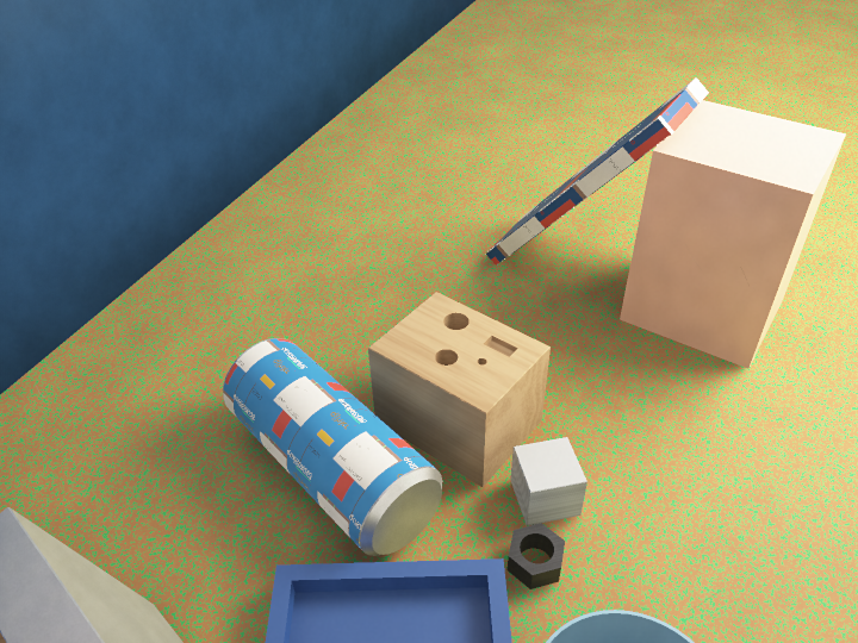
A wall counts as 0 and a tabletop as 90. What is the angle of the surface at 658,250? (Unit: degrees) 0
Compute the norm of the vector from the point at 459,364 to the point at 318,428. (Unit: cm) 8.0
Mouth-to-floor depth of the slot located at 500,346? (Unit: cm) 0.4
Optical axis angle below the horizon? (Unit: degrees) 42
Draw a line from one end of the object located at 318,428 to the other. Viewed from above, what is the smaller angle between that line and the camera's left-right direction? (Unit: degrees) 48
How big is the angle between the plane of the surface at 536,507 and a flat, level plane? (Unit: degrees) 90
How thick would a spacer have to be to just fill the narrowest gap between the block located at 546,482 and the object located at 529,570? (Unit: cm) 0.8
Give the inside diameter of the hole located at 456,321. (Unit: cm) 1.5
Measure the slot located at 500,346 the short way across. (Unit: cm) 0.9
